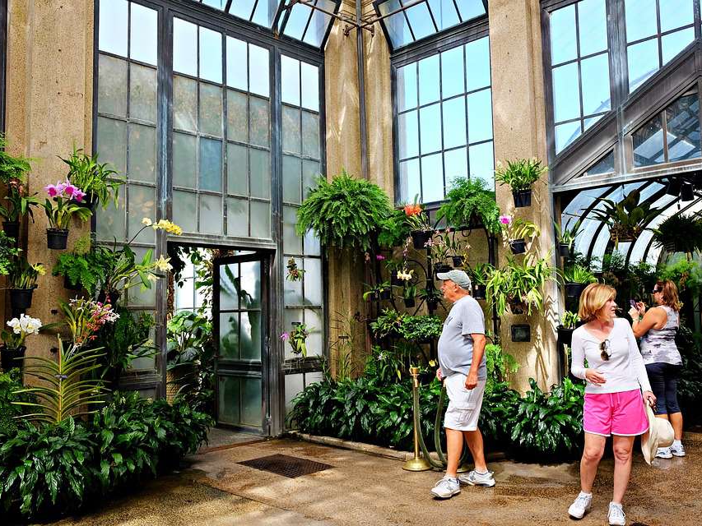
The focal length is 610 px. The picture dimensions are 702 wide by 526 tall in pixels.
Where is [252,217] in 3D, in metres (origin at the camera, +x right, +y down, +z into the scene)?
(-1.09, -0.50, 6.70)

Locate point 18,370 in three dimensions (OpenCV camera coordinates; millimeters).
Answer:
(-2597, 839, 4794)

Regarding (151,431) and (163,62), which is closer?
(151,431)

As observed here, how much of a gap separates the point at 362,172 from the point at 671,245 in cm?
429

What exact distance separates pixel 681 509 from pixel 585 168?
131 inches

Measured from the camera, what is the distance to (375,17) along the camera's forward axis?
767 centimetres

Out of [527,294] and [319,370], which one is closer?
[527,294]

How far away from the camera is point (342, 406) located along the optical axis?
6343 millimetres

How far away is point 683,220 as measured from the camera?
778cm

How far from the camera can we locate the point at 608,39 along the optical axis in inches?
235

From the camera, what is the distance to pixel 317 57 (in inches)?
295

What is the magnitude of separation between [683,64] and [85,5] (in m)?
5.44

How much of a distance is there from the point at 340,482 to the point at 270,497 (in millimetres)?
629

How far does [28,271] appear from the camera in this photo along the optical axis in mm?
4824

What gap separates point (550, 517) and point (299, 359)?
367 cm

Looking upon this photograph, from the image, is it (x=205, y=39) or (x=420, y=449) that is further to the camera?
(x=205, y=39)

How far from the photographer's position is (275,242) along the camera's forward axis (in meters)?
6.86

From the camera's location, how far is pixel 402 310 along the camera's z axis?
7.16 m

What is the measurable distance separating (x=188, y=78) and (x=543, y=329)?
4463 millimetres

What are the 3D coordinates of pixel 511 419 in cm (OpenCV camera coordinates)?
(141, 138, 530)

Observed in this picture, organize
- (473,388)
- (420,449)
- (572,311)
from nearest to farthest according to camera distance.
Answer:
(473,388) < (420,449) < (572,311)

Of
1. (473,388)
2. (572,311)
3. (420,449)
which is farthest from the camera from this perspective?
(572,311)

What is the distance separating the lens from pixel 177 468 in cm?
531
